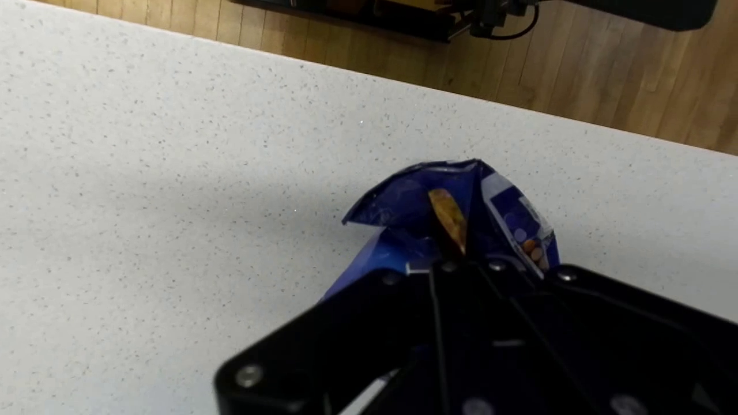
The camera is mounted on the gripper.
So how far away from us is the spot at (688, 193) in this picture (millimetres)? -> 450 mm
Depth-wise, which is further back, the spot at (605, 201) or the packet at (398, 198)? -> the spot at (605, 201)
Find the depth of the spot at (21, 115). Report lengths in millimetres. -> 335 mm
